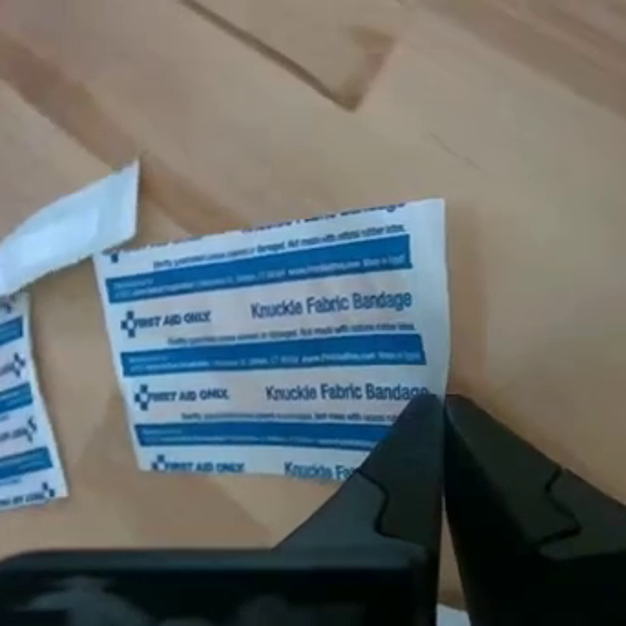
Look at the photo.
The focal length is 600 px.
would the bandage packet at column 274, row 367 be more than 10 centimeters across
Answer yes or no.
no

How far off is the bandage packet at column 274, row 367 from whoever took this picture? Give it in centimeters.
13.1

